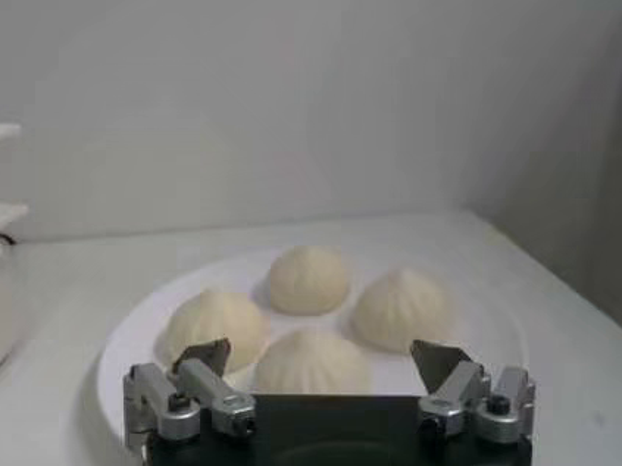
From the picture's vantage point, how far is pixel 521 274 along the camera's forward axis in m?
0.561

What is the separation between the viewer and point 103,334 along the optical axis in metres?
0.454

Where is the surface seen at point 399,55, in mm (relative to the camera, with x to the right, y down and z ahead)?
(106, -214, 584)

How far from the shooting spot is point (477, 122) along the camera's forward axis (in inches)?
24.43

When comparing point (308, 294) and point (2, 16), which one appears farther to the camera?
point (2, 16)

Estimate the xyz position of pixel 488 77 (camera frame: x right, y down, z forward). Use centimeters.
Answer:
(21.9, -19.2, 59.9)

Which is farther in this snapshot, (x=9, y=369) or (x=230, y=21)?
(x=230, y=21)

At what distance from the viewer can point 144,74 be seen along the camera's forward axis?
0.581m

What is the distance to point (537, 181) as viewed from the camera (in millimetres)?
657

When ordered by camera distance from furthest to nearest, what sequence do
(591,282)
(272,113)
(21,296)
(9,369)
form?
1. (591,282)
2. (272,113)
3. (21,296)
4. (9,369)

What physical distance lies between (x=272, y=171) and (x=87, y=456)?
405mm

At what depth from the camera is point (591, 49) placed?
59.1 cm

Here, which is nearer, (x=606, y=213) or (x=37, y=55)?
(x=37, y=55)

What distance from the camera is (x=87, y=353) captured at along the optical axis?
423mm

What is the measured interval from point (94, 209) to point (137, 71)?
0.641 feet

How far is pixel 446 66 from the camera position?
0.592 metres

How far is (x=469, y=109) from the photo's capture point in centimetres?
61.3

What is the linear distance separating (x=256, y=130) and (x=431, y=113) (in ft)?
0.731

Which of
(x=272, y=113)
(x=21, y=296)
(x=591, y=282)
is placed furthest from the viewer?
(x=591, y=282)

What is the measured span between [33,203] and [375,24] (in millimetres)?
502

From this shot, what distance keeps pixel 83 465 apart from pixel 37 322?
211 mm

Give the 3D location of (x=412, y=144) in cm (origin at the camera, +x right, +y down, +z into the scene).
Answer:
(13.1, -11.4, 62.8)

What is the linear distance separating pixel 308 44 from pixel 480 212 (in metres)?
0.323
